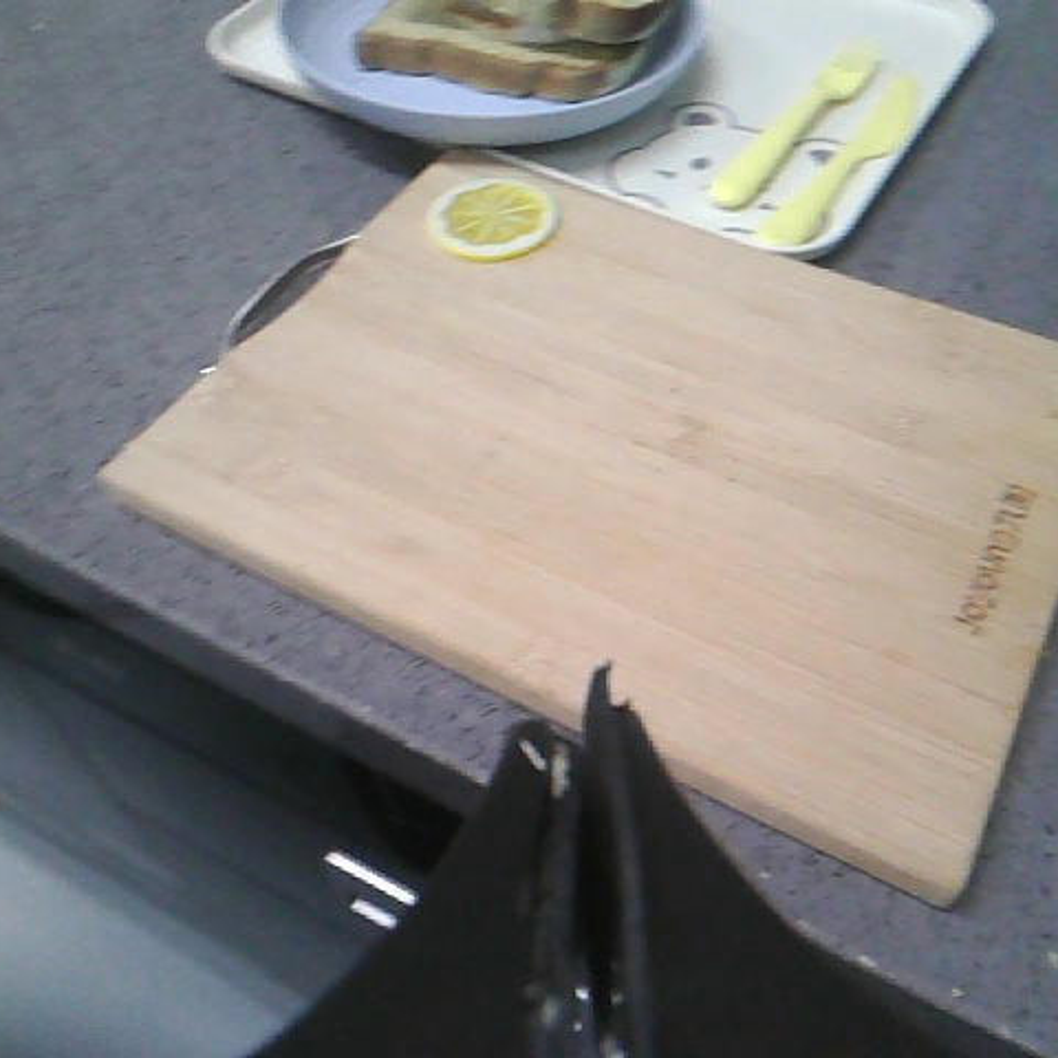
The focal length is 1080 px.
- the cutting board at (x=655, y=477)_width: 32.5 centimetres.
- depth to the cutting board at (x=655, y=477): 40.3 centimetres.
